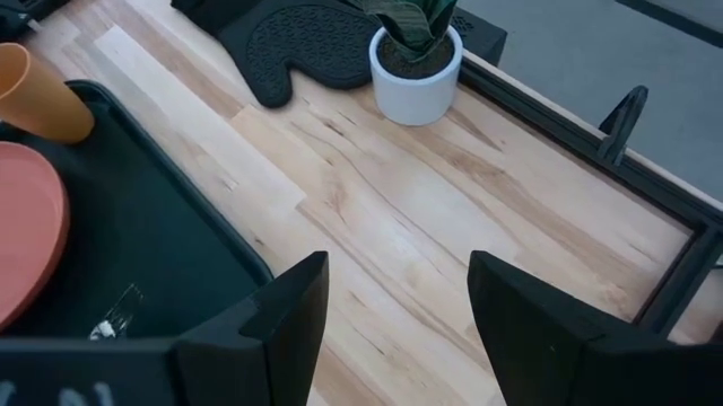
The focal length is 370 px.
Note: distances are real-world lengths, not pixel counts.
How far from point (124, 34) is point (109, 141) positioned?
0.186m

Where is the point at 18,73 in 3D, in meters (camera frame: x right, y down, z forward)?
(-0.391, -0.149, 0.411)

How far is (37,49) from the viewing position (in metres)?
0.538

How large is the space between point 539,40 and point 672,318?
1.470 m

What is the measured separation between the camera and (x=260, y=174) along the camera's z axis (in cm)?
42.7

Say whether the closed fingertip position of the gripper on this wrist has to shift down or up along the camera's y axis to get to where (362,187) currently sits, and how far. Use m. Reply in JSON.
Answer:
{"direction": "up", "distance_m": 0.038}

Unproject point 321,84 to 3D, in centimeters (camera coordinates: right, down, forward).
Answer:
(-5.5, -15.5, 46.6)

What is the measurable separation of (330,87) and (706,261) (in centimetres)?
42.7

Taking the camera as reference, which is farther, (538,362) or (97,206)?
(97,206)

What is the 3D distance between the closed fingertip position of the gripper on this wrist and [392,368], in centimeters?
26.6

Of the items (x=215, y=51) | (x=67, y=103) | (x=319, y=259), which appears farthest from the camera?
(x=215, y=51)

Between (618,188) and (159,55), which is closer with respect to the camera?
(618,188)

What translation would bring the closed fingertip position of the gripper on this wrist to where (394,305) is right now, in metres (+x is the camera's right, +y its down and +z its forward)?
(0.019, 0.079, 0.250)

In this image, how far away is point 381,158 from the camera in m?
0.421

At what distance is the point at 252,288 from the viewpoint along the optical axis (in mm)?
376

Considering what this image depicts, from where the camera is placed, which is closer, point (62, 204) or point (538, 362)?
point (538, 362)

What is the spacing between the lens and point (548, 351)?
6.8 cm

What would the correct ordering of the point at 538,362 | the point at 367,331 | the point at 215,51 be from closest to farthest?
the point at 538,362
the point at 367,331
the point at 215,51

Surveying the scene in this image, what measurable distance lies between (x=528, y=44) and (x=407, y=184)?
138.7 cm

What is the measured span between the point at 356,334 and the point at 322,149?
0.689 ft

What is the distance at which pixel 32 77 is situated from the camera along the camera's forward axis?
0.381m

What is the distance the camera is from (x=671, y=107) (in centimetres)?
132.2

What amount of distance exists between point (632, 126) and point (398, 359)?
332mm

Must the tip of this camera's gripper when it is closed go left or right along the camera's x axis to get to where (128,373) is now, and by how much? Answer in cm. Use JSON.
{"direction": "left", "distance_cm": 3.4}

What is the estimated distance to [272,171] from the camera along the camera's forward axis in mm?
426

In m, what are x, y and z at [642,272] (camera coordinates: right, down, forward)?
(0.268, 0.064, 0.351)

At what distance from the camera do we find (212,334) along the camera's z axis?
61 mm
